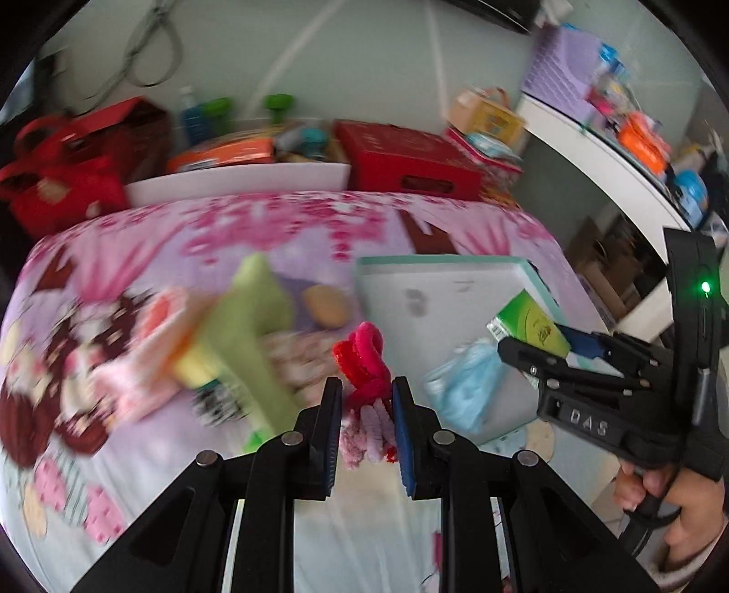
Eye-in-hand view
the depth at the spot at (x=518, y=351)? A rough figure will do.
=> 156 millimetres
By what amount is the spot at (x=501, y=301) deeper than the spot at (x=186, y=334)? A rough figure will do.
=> 199 millimetres
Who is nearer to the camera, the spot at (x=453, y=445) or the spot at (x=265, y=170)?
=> the spot at (x=453, y=445)
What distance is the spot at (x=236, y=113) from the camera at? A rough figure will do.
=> 516 millimetres
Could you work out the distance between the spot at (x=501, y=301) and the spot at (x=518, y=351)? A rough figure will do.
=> 236 millimetres
